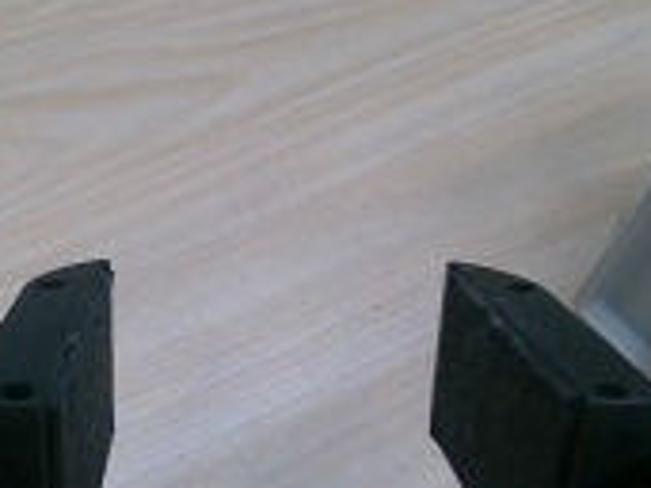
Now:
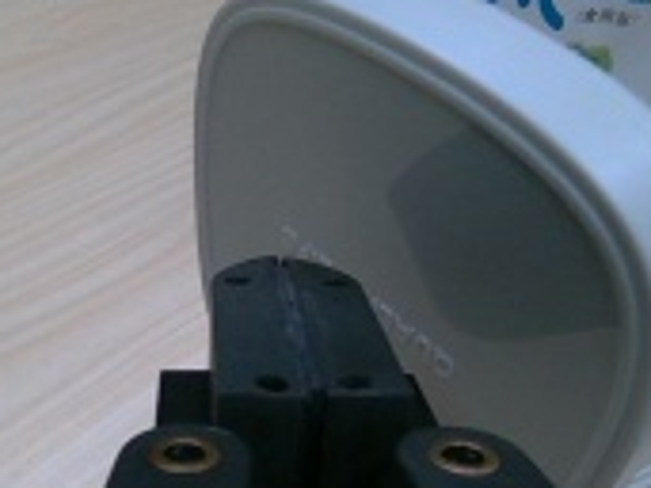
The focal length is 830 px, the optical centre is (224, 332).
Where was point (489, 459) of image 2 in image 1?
on the gripper
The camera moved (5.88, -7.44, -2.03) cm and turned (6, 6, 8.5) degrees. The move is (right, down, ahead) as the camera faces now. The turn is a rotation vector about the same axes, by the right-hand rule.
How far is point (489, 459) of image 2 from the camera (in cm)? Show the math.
Same point in image 1: it moves with the camera, so can't triangulate
Depth ~ 7.5 cm
